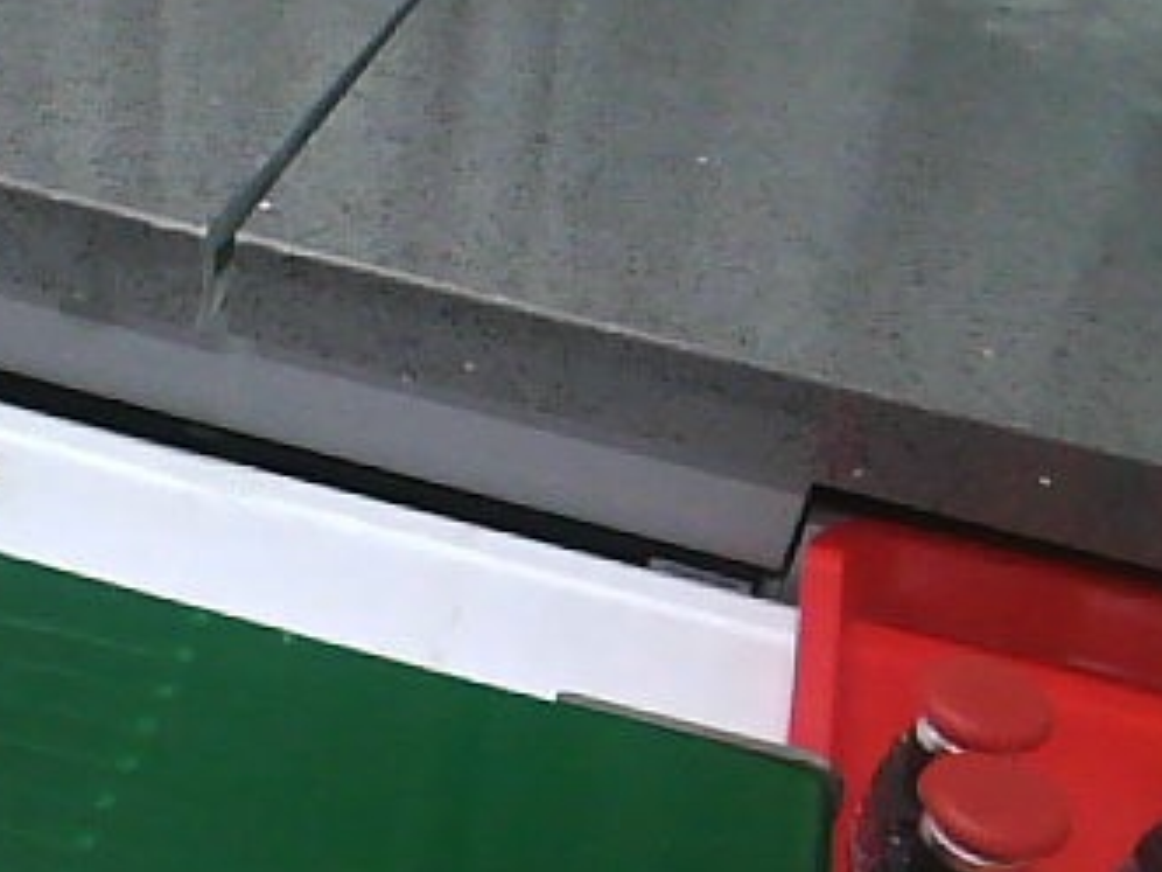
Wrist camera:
width (the red button seen at (x=995, y=807)): 1.4 inches
the red button seen at (x=995, y=807) distance from lens: 17.4 inches
the red cap seen at (x=981, y=702) - width: 1.4 inches
the red cap seen at (x=981, y=702) camera depth: 18.7 inches
the red button seen at (x=995, y=807) / the red cap seen at (x=981, y=702) distance: 1.7 inches
